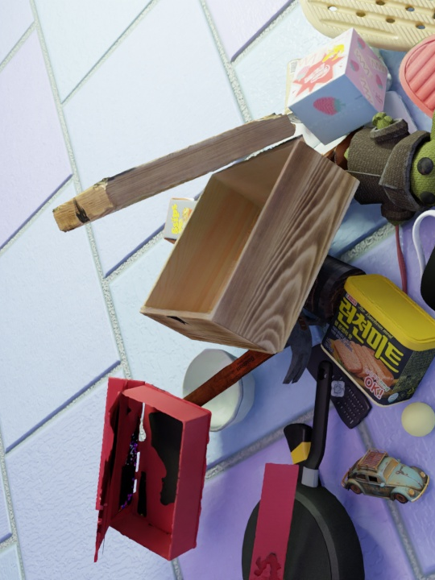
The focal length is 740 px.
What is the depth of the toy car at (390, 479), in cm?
87.5
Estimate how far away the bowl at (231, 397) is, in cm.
104.8
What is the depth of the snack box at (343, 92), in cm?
92.1
